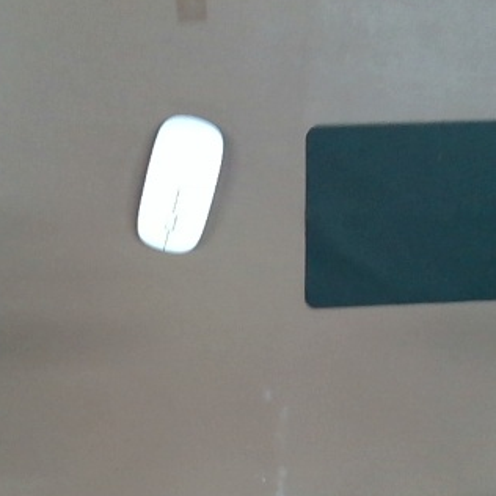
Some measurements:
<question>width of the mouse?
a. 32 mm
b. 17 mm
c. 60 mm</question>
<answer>c.</answer>
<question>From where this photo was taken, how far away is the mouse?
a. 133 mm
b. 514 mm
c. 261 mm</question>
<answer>b.</answer>
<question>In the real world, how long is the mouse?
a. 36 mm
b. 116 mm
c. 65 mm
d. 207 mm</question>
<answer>b.</answer>
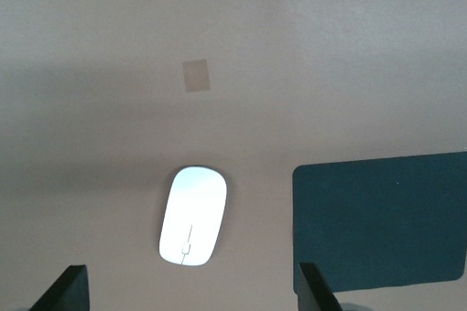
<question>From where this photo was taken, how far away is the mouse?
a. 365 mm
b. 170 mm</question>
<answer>a.</answer>
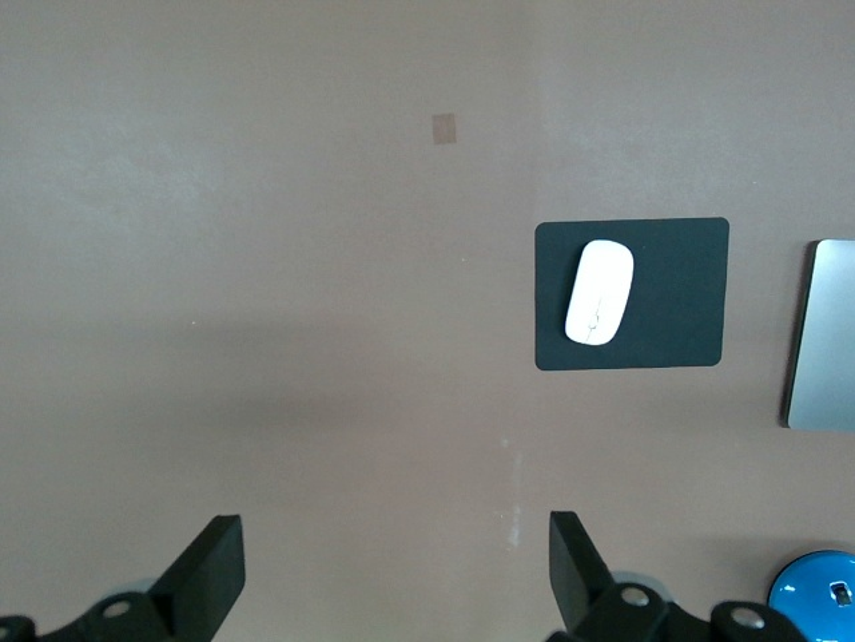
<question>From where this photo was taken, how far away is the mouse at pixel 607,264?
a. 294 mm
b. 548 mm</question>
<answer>b.</answer>
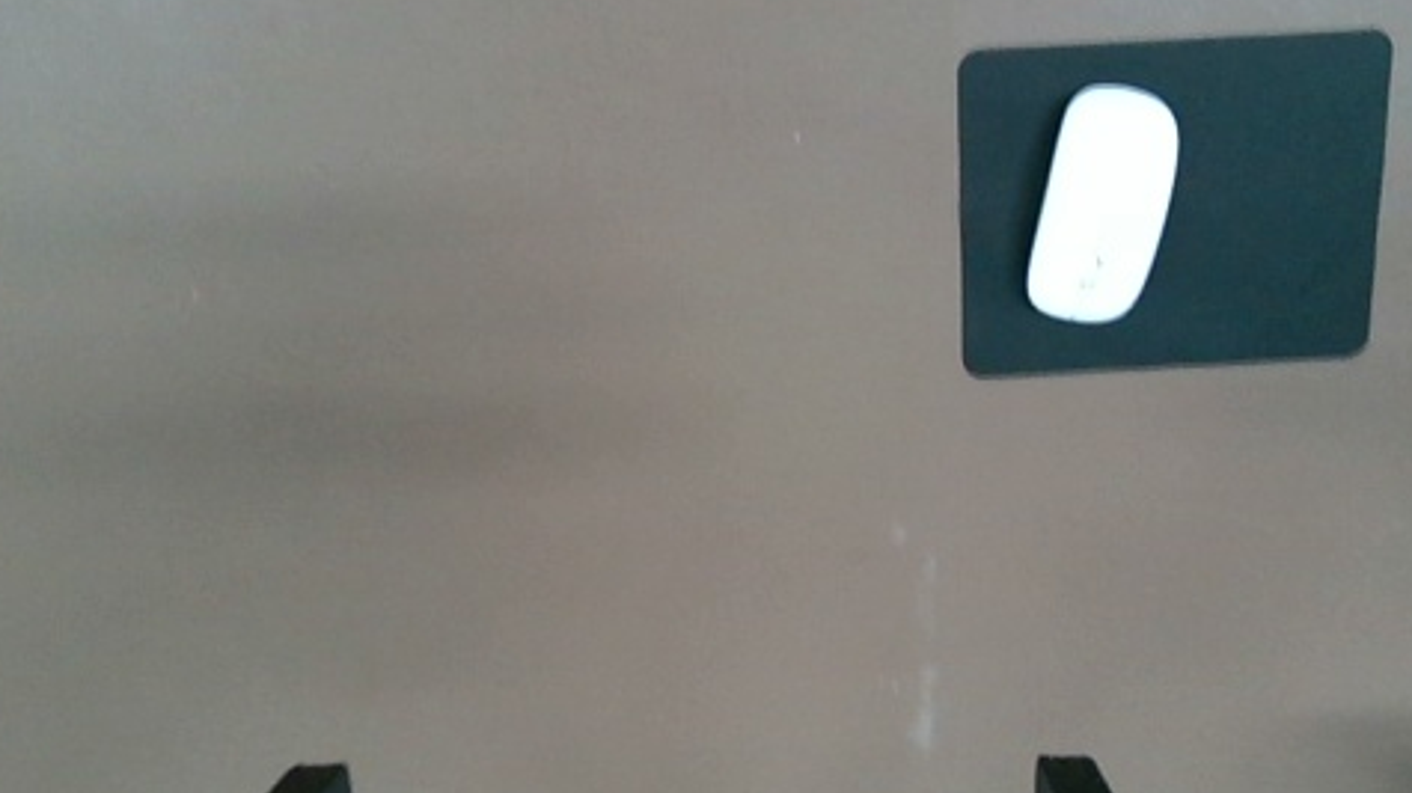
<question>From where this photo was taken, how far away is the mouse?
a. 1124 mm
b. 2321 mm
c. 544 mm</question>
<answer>c.</answer>
